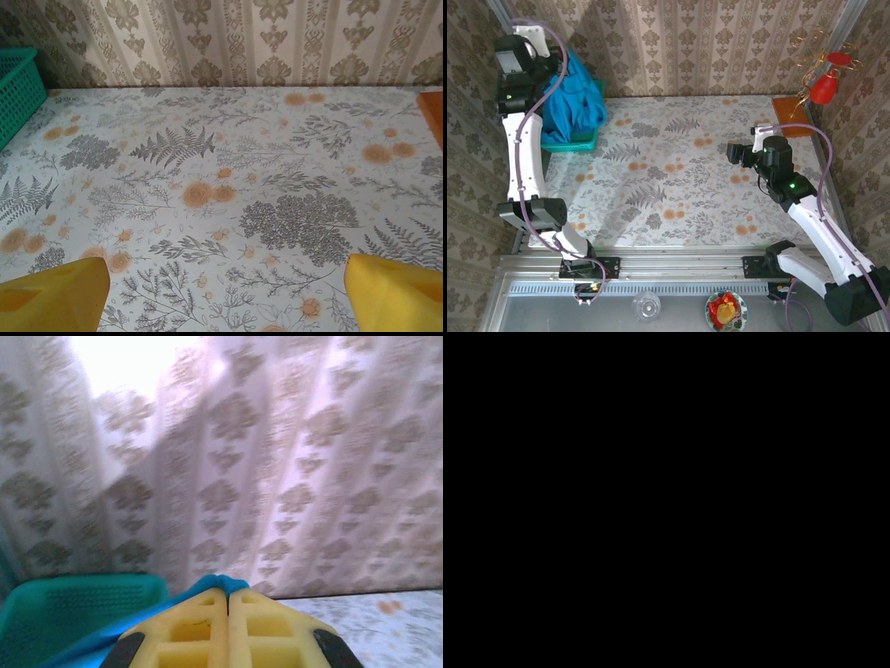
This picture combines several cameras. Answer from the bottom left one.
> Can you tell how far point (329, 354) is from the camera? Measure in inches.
13.2 inches
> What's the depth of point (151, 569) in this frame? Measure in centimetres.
53.6 centimetres
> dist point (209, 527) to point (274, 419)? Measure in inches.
8.7 inches
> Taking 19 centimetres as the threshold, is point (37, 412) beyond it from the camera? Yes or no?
yes
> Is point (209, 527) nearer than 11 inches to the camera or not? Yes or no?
no
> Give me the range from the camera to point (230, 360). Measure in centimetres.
32.2 centimetres
